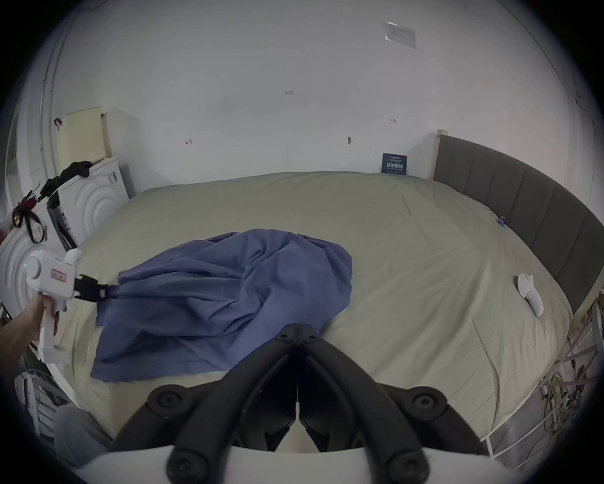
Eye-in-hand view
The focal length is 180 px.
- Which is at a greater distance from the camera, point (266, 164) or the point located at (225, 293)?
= point (266, 164)
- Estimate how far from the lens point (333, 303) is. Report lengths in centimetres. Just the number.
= 25.1
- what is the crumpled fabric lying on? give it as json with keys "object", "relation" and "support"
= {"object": "blue cloth", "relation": "on", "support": "bed"}
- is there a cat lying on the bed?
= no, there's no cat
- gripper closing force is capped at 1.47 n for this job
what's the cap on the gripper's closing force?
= 1.47 n
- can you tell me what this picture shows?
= a wide-angle view from above a gripper's black jaws shows a bed with a green-beige sheet and a crumpled blue cloth, while someone on the left holds another white and black gripper against the cloth.
